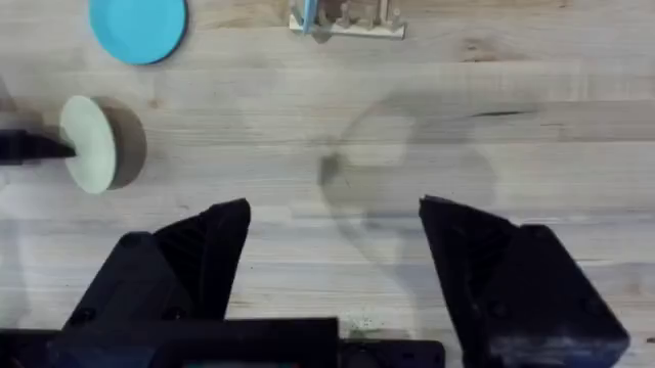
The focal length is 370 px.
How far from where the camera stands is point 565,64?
412 mm

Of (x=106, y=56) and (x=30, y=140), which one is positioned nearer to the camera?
(x=30, y=140)

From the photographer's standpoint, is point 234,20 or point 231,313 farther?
point 231,313

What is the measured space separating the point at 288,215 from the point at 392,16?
258 mm

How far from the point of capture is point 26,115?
0.465m

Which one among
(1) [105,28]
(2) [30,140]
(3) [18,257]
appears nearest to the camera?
(2) [30,140]

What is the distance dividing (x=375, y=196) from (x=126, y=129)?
12.37 inches

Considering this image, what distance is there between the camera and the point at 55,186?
1.555 ft

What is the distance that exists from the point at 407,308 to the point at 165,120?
1.228 ft

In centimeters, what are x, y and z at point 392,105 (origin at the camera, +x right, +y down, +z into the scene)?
(7.0, -8.4, 43.2)

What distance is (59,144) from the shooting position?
44.1 cm

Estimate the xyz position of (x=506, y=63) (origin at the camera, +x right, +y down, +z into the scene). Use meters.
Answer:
(0.194, -0.128, 0.417)

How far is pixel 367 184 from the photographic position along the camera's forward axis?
0.445 m

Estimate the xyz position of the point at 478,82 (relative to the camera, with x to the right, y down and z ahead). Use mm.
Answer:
(165, -109, 422)

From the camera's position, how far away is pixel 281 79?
437mm

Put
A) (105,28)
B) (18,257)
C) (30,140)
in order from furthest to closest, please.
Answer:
1. (18,257)
2. (105,28)
3. (30,140)

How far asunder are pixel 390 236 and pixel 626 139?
0.934 ft

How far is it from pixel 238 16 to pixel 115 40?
150 millimetres

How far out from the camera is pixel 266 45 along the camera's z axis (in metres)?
0.434

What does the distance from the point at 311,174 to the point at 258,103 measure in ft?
0.343

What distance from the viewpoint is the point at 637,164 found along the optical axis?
42.0 cm

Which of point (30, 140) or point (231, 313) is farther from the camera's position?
point (231, 313)

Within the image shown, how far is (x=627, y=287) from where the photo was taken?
438mm
